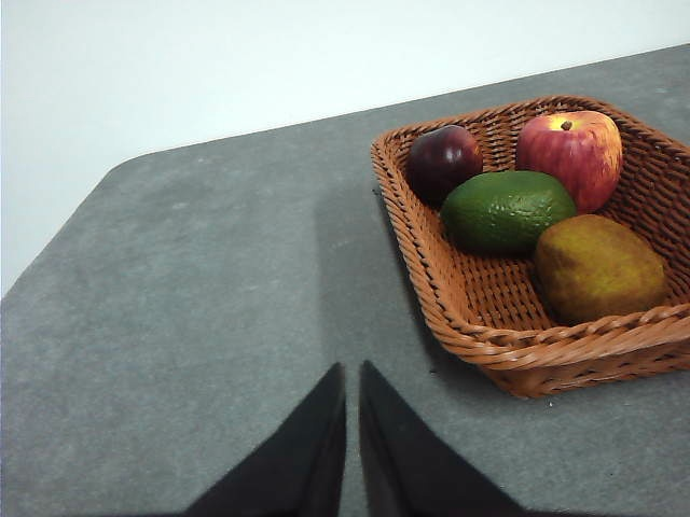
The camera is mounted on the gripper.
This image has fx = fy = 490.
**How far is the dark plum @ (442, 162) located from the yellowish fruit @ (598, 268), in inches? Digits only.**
6

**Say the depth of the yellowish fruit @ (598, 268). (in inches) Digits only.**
10

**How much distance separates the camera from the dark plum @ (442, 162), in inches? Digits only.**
15

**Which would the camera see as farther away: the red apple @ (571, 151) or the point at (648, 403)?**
red apple @ (571, 151)

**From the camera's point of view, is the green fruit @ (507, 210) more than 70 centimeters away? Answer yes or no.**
no

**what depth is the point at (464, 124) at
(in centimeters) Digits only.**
44

